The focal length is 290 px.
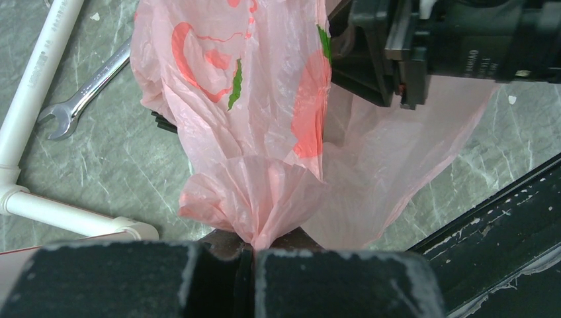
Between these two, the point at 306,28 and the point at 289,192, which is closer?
the point at 289,192

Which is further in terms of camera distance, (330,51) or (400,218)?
(400,218)

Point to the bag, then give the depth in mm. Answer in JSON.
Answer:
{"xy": [251, 112], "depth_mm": 179}

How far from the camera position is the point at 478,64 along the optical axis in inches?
5.48

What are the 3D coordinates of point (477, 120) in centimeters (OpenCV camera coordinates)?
(21.6, -4.4, 30.7)

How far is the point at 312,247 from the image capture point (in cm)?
7.6

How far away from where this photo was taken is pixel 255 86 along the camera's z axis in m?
0.182

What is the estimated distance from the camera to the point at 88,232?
0.971ft

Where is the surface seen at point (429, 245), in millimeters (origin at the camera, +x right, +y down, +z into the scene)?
(156, 88, 297)

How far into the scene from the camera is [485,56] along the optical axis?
0.442ft

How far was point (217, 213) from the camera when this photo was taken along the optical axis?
103 mm

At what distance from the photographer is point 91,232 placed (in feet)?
0.967

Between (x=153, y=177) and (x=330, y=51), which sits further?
(x=153, y=177)

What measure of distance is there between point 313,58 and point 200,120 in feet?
0.261

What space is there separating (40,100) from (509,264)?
1.791 ft

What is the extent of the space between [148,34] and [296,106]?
0.142 meters

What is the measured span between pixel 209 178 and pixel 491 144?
0.322 m

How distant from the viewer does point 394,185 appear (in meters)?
0.300
